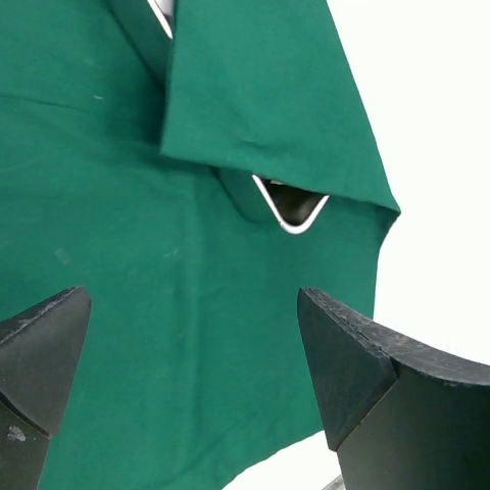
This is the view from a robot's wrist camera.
Suppose the robot wants the drape at (30, 154) dead centre in its view. Should it rotate the camera left or right? left
In the picture, is moving to the drape at (30, 154) from the centre a move towards or away from the right edge? away from
